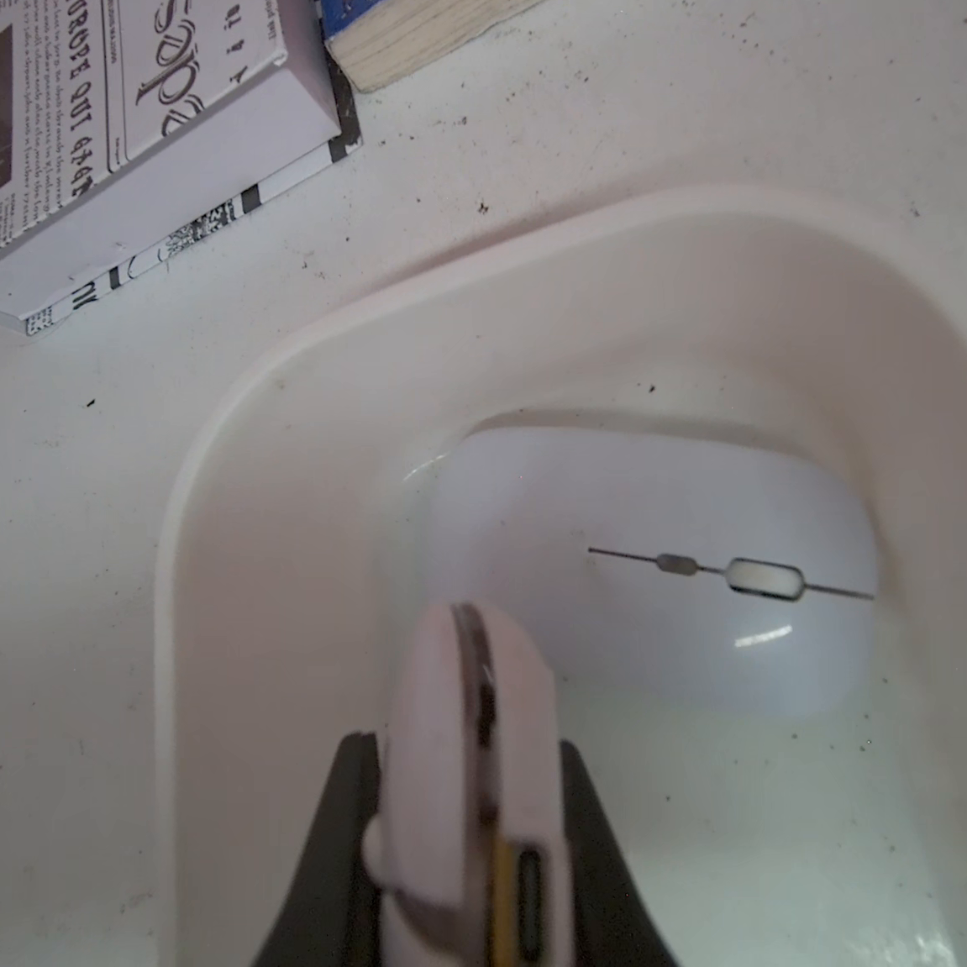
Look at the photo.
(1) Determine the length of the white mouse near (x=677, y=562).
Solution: around 107 millimeters
